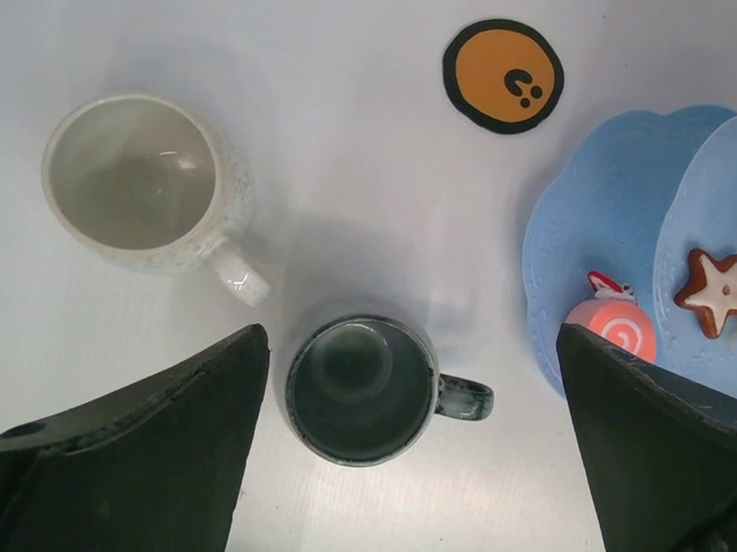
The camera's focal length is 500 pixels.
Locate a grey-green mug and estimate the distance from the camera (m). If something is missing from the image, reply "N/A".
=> column 363, row 389, 0.336 m
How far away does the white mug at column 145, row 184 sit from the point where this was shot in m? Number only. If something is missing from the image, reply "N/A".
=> 0.315
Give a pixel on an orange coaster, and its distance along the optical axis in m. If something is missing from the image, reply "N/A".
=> column 501, row 75, 0.346 m
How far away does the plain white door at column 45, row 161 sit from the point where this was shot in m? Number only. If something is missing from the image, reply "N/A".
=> N/A
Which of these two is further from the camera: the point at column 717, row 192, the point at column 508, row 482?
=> point at column 508, row 482
